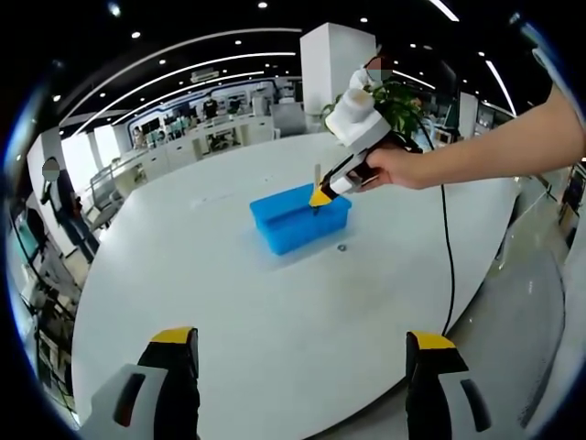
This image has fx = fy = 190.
Operator: Which is further off, pixel (336,227) or the bench at (230,303)?
Robot: Pixel (336,227).
Operator: Tell me the distance from the viewpoint to pixel (306,190). (in inches)
Robot: 17 inches.
Operator: Where along the depth axis is pixel (317,279), counting from the camera? (in inches)
Robot: 12 inches.
Operator: Is pixel (228,192) more distant from the camera than 10 inches?
Robot: Yep.
Operator: Which one is closer up, pixel (287,251) or pixel (278,304)?
Robot: Pixel (278,304).
Operator: Measure how far pixel (287,251) and pixel (228,192) are from each other. (in inches)
Robot: 13 inches.
Operator: Please tell me the depth of pixel (384,209) as seen from the camera. (in inches)
Robot: 17 inches.
